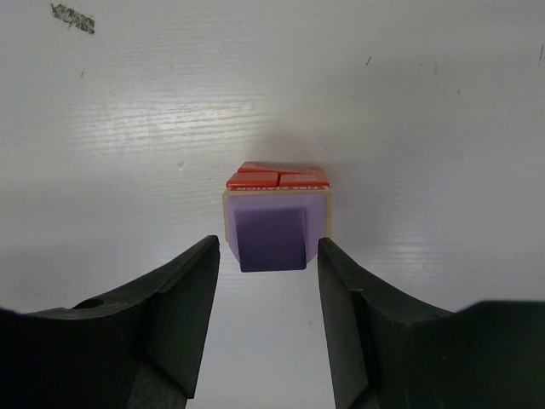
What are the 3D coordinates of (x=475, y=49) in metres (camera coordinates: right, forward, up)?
(0.132, 0.224, 0.103)

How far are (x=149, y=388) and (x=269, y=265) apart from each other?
0.078 meters

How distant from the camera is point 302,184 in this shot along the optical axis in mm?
194

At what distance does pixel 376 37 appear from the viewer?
0.224 metres

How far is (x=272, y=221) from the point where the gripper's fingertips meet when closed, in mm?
12

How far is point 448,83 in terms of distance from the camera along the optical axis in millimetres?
230

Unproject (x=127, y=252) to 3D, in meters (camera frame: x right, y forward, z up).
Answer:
(-0.126, 0.274, -0.042)

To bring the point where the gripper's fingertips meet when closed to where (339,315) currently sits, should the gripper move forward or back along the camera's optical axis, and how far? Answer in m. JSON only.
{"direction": "back", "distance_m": 0.052}

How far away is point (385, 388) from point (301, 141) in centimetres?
19.9

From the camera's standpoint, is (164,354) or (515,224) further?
(515,224)

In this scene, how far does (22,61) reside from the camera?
0.237m

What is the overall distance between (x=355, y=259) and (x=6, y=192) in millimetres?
284

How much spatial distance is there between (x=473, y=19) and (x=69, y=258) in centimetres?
35.3

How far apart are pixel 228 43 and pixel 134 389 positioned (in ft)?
0.714

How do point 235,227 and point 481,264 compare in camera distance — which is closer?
point 235,227

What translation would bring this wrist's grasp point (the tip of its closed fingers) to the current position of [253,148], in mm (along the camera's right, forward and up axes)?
(-14, 98, 58)

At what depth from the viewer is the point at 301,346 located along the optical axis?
0.291m

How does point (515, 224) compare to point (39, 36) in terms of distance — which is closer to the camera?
point (39, 36)

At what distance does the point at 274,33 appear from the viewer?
0.742ft

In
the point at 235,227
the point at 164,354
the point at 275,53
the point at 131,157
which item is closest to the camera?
the point at 164,354

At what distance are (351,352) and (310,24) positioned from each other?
21.2 cm

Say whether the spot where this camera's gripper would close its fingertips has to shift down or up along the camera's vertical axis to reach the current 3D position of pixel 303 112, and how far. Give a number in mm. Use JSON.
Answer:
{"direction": "up", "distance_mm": 83}

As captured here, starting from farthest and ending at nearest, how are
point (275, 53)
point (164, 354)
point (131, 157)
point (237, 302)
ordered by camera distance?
1. point (237, 302)
2. point (131, 157)
3. point (275, 53)
4. point (164, 354)

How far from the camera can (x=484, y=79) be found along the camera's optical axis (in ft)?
0.750

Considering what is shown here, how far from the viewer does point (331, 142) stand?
244 mm

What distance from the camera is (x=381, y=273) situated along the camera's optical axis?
0.887ft

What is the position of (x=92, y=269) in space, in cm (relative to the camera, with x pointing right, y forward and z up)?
(-15.8, 27.9, -5.7)
